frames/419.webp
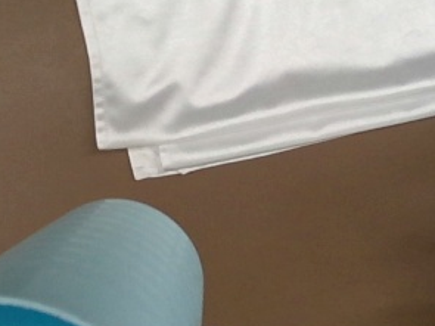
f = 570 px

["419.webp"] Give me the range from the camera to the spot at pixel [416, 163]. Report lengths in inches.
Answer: About 21.4 inches from the camera.
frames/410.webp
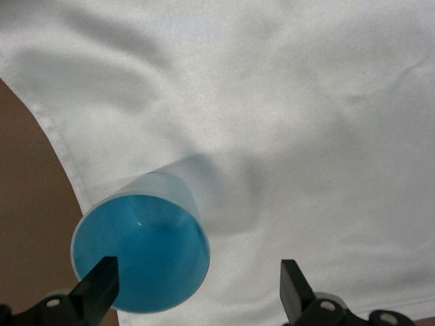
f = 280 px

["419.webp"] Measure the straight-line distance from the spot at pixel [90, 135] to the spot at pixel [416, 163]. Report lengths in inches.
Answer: Approximately 12.4 inches.
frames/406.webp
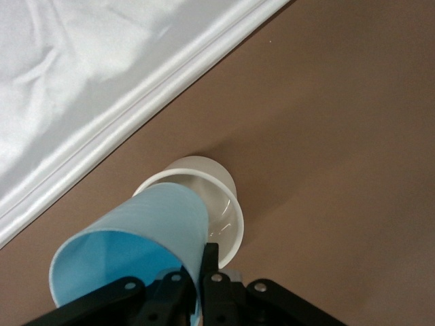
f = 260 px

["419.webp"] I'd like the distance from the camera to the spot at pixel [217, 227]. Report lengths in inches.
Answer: Looks like 22.1 inches.
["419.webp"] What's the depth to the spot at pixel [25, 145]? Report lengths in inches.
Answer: 22.1 inches or so.
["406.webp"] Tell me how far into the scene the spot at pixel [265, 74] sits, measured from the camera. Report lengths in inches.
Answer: I'd estimate 10.3 inches.
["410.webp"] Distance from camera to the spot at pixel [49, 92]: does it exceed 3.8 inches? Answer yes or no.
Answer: Yes
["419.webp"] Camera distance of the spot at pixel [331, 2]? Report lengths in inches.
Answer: The spot at pixel [331, 2] sits about 20.7 inches away.
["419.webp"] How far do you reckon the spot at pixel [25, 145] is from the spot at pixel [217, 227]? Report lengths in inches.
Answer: I get 8.0 inches.
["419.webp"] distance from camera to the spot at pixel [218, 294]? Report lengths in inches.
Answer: About 22.4 inches from the camera.
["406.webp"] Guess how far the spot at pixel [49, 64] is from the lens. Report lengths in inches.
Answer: Close to 10.4 inches.
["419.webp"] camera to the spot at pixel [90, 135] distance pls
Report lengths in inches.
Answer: The depth is 21.9 inches.
